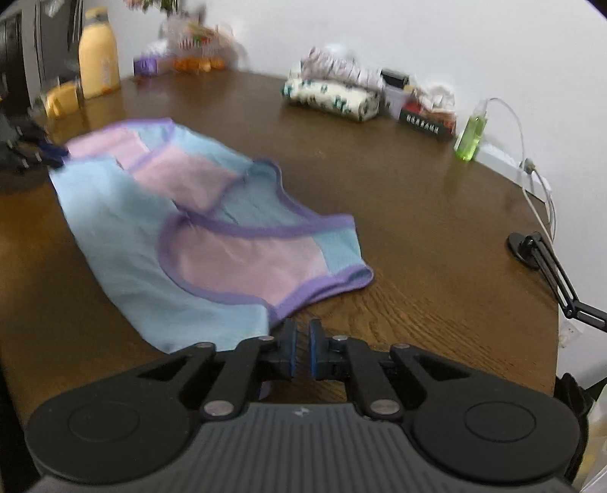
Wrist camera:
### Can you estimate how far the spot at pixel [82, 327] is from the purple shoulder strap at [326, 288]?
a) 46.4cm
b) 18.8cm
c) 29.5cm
b

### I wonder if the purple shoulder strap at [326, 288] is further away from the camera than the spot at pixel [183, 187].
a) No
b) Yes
a

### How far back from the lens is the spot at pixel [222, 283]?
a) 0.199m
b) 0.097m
a

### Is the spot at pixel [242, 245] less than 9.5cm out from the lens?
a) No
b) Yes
a

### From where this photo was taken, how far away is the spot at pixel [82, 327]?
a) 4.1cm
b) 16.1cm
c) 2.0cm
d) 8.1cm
b

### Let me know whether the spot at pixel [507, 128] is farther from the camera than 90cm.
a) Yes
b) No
b

